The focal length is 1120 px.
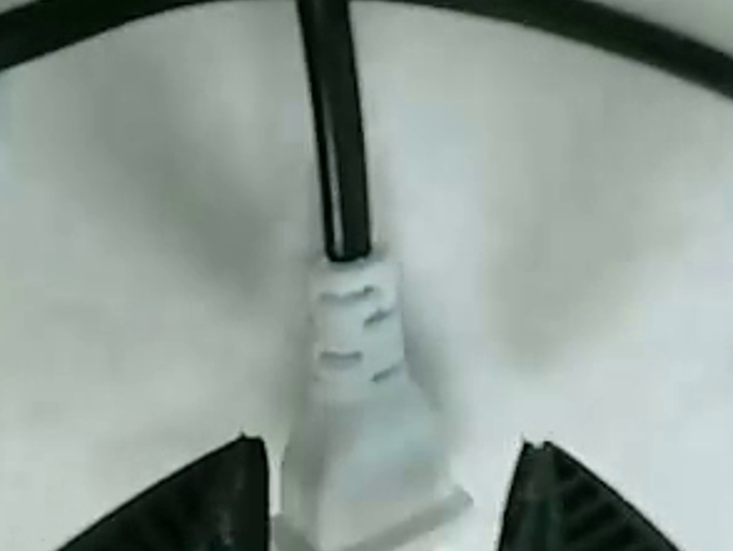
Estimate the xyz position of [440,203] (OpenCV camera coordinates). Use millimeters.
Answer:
(8, -8, 127)

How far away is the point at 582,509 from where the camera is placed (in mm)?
116

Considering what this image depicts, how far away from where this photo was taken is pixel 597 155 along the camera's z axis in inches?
4.79

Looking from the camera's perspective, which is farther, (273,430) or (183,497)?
(273,430)

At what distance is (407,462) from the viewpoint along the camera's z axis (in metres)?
0.138

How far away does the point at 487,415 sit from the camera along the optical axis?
14.0 cm

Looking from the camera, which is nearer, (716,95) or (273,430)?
(716,95)

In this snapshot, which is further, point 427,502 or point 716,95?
point 427,502

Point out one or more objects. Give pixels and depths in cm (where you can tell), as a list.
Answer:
- curved cord (724, 68)
- counter (724, 317): 12.9 cm

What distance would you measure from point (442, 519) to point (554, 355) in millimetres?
25

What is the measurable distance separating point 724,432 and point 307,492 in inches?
2.02

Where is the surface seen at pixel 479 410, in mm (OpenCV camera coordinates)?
(14, 17, 140)

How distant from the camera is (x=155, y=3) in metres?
0.114

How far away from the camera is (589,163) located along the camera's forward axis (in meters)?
0.122

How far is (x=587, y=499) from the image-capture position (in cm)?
11.8

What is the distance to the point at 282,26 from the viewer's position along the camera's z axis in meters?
0.117
